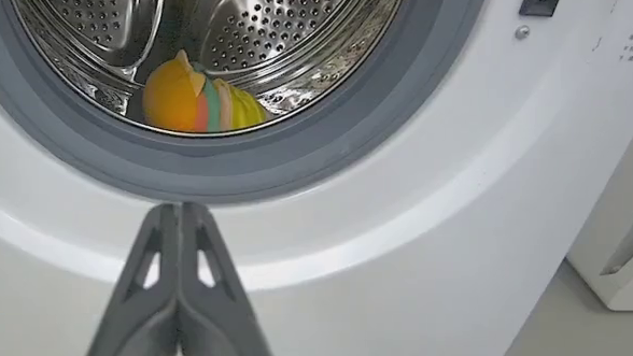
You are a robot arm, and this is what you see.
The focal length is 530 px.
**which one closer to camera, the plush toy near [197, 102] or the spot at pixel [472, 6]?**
The spot at pixel [472, 6]

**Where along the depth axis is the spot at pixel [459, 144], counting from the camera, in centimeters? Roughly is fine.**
Roughly 43 cm

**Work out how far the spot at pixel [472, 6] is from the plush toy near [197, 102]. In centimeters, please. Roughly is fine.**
Roughly 27 cm

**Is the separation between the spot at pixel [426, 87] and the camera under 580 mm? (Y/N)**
Y

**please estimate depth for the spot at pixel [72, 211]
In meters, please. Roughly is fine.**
Roughly 0.39 m

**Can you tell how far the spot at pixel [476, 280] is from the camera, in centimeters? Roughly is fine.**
Roughly 49 cm

